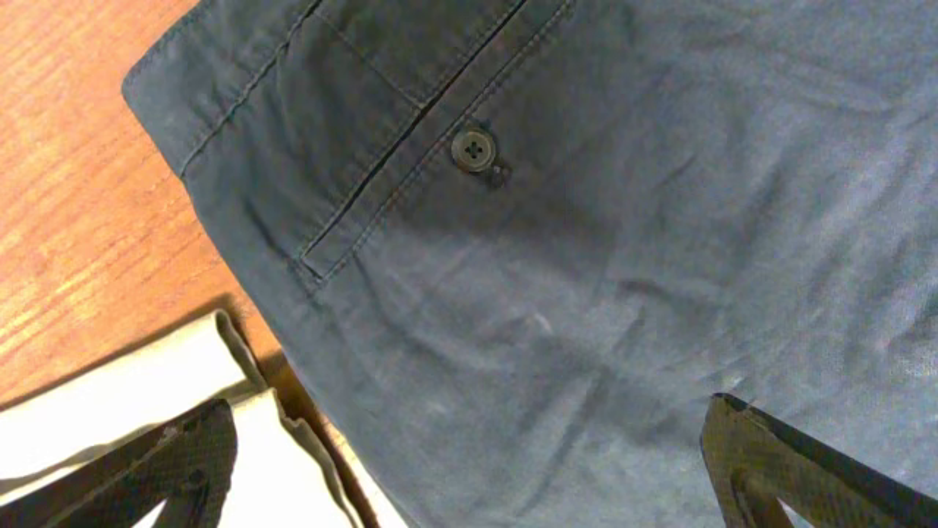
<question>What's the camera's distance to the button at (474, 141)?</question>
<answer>6 inches.</answer>
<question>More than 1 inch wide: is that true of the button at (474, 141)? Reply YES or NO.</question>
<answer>NO.</answer>
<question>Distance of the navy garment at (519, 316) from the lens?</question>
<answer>7 inches.</answer>
